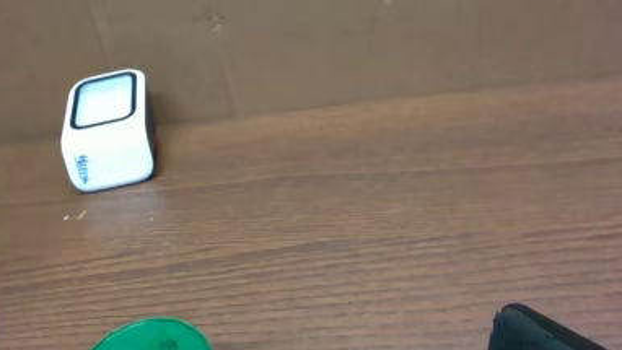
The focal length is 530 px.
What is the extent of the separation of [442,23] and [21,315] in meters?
0.486

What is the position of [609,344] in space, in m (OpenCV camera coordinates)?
(0.156, 0.089, 0.309)

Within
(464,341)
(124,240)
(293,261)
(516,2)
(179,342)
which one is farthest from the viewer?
(516,2)

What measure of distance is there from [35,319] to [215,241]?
0.148m

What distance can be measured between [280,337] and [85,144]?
0.969ft

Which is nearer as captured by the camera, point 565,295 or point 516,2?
point 565,295

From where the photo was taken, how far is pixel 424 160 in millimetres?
497

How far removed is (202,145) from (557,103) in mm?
369

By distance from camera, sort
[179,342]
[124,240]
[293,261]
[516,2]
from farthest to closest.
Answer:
[516,2]
[124,240]
[293,261]
[179,342]

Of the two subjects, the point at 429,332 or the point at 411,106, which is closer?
the point at 429,332

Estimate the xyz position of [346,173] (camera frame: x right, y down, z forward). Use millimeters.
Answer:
(30, -2, 496)

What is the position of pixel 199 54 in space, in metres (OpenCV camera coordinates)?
(-0.134, -0.144, 0.613)

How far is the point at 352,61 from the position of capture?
1.980ft

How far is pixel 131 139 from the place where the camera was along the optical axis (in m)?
0.509

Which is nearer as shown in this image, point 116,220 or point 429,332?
point 429,332

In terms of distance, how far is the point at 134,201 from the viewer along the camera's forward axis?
0.504m

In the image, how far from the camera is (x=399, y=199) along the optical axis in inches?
17.68

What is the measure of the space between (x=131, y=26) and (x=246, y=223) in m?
0.311

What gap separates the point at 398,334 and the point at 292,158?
24.3 cm

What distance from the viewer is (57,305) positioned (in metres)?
0.387

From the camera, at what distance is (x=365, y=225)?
424 millimetres

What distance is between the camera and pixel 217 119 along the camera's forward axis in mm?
646

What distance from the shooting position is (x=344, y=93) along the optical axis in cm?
62.5
